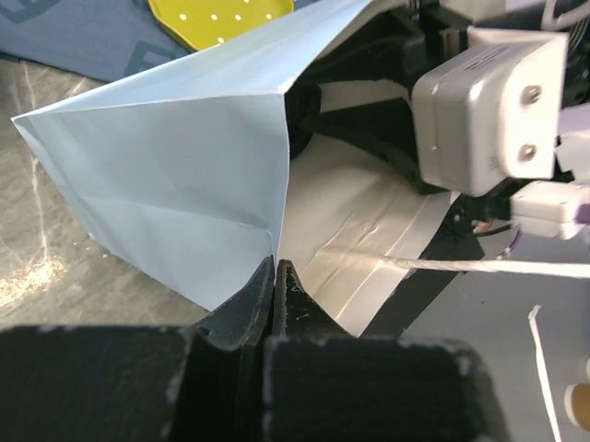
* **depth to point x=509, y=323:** 0.54 m
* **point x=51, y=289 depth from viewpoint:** 0.30 m
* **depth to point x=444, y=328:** 0.48 m
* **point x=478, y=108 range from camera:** 0.11 m
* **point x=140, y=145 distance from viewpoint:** 0.17 m
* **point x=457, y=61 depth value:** 0.12 m
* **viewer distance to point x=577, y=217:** 0.12 m
